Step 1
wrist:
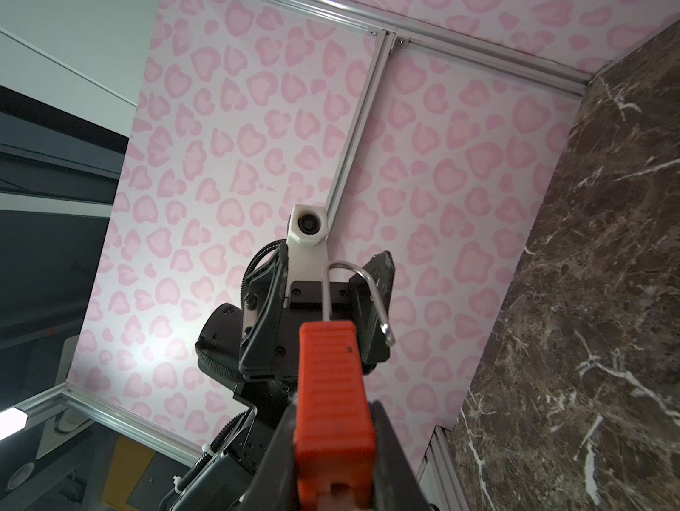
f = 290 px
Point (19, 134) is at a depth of 177.0 cm.
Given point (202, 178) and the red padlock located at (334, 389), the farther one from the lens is point (202, 178).
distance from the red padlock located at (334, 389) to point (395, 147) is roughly 63.2 cm
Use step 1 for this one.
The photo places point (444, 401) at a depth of 66.4 cm.
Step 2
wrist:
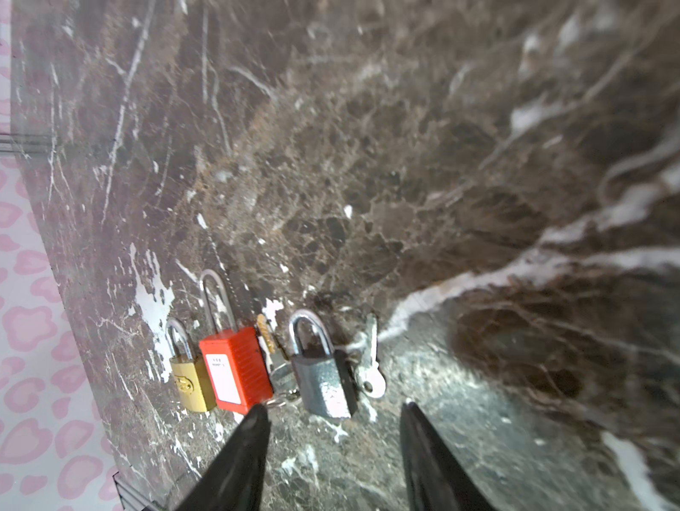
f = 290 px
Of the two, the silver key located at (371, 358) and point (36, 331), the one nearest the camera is the silver key located at (371, 358).
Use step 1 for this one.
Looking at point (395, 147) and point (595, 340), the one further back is point (395, 147).
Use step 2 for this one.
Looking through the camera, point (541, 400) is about 9.4 cm away.
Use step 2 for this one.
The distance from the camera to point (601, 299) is 8.1 cm.
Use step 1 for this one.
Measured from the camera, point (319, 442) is 7.1 cm away.
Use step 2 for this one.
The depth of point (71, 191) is 37.7 cm.
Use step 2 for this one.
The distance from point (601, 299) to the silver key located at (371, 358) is 8.4 cm.
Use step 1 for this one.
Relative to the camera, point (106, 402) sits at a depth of 73.5 cm.
